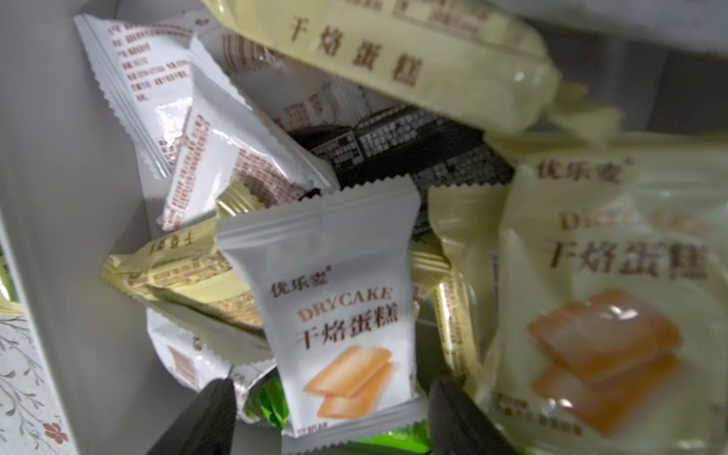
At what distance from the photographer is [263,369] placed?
4.48 inches

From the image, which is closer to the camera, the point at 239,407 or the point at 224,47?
the point at 224,47

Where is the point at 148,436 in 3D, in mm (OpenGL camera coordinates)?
(-93, -83, -141)

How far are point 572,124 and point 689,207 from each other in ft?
0.09

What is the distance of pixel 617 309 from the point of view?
0.269ft

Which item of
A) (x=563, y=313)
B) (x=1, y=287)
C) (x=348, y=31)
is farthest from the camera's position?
(x=1, y=287)

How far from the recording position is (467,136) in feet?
0.33

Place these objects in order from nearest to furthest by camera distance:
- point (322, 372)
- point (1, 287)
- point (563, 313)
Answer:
point (563, 313) < point (322, 372) < point (1, 287)

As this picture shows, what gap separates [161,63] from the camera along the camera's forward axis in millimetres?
93

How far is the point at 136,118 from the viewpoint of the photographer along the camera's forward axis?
107mm

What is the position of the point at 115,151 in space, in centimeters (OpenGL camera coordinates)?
(-9.5, 2.7, -11.8)

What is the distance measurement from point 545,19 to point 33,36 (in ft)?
0.43

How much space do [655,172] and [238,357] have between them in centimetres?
12.1

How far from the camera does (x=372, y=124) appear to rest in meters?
0.10

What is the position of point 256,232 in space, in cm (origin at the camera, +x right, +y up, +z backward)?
(-3.0, -0.1, -8.9)

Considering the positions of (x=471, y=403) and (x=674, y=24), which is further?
(x=471, y=403)

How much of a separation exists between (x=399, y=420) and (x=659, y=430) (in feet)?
0.23

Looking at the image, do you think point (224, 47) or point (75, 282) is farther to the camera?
point (75, 282)

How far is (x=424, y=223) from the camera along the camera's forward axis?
0.11 m

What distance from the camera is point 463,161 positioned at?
101mm

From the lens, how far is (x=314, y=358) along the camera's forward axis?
103 millimetres

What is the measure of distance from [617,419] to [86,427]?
165 mm

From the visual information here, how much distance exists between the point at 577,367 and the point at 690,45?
0.07 m
